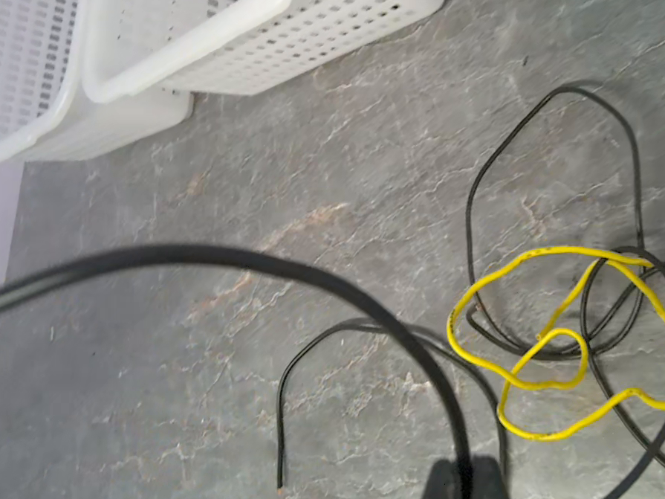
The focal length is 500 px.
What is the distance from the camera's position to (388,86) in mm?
318

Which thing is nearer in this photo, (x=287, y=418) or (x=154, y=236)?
(x=287, y=418)

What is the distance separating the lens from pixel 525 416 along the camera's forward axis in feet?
0.76

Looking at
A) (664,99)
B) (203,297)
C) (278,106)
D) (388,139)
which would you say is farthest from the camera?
(203,297)

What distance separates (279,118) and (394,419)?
0.741 ft

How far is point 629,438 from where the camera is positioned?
19.6 centimetres

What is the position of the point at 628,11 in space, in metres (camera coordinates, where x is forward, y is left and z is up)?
(0.208, -0.142, 0.108)

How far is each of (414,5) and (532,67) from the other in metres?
0.08

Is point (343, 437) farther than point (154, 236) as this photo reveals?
No

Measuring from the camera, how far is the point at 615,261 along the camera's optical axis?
0.667ft

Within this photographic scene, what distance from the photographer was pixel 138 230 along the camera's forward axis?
53.1 cm

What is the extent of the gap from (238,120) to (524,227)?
275 millimetres

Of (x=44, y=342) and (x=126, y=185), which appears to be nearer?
(x=126, y=185)

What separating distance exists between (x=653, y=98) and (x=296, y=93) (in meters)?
0.26

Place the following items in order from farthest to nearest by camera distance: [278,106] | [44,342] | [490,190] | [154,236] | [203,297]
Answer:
[44,342], [154,236], [203,297], [278,106], [490,190]

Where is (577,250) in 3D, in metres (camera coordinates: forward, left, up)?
(0.216, -0.115, -0.001)

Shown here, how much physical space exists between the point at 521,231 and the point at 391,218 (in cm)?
8.8

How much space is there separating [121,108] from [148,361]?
196mm

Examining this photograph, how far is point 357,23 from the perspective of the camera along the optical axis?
0.29 metres

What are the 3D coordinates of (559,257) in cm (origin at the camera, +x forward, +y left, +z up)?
(22.5, -10.9, -0.4)

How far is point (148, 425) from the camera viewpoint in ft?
1.55

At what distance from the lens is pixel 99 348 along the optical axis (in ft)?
1.82

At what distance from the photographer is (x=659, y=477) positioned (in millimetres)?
186
